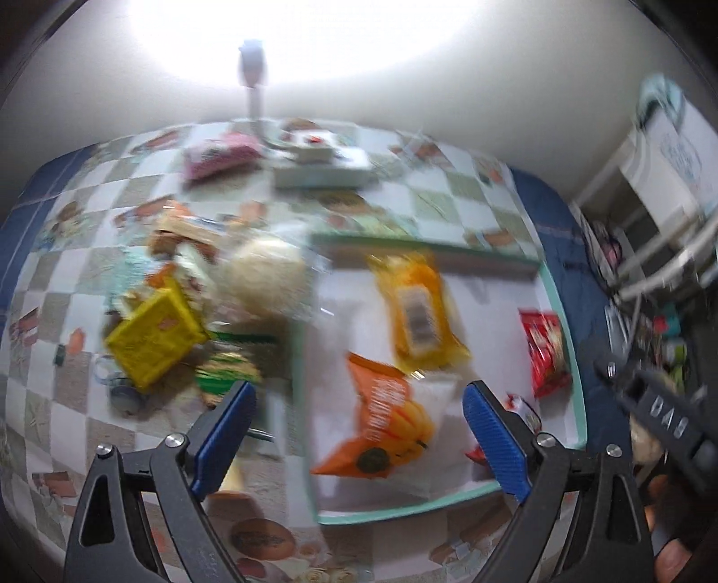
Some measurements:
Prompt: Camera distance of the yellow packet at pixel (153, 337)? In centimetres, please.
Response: 16.4 cm

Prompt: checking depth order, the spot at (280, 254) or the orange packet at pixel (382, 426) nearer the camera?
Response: the orange packet at pixel (382, 426)

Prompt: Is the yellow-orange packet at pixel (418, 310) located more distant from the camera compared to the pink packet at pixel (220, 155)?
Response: no

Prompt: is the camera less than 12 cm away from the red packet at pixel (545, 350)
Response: no

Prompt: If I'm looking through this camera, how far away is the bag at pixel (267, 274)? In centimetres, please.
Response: 17.8 cm

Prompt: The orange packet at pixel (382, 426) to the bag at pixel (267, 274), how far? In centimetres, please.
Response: 12.3 cm

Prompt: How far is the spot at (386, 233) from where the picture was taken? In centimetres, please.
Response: 29.0 cm

